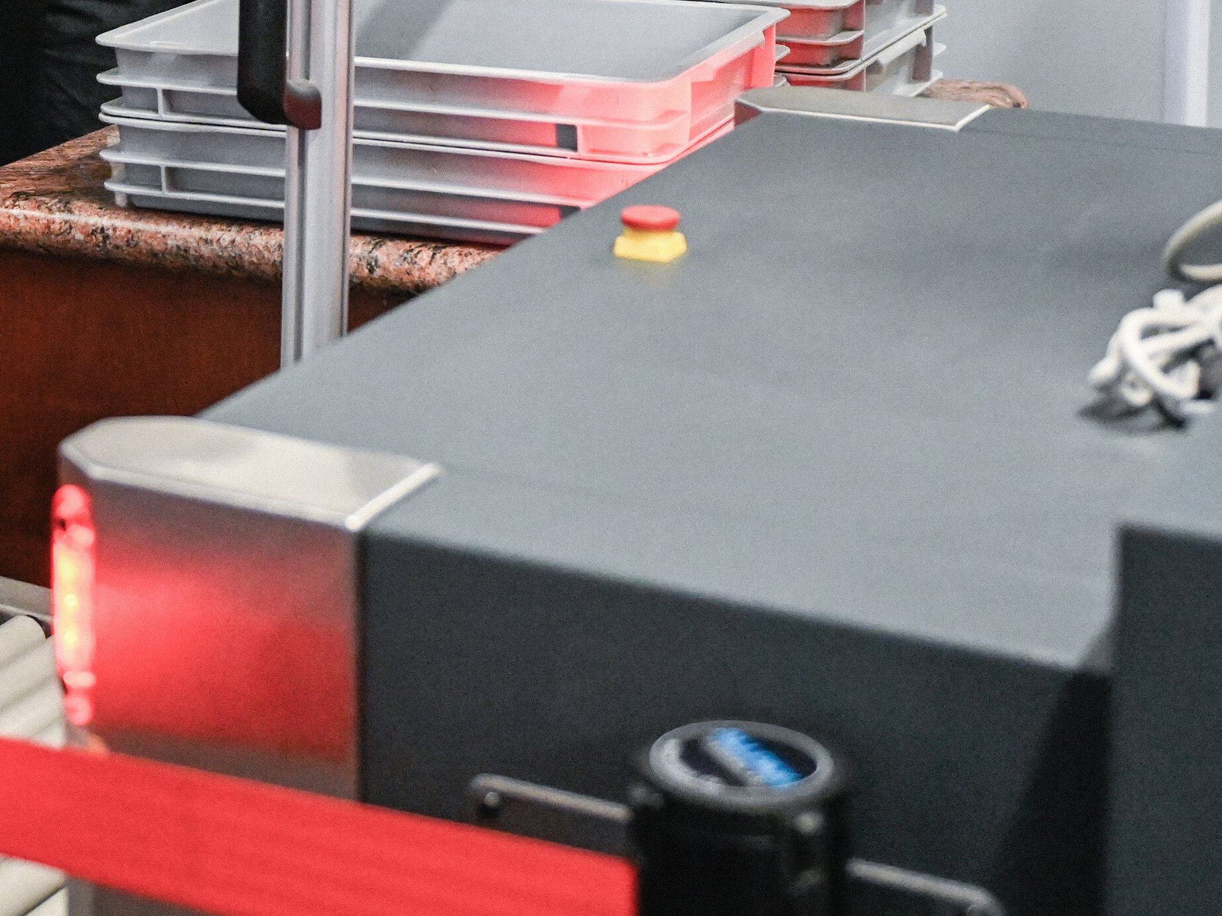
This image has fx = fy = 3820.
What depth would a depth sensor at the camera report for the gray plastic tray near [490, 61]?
Depth: 2.20 m.
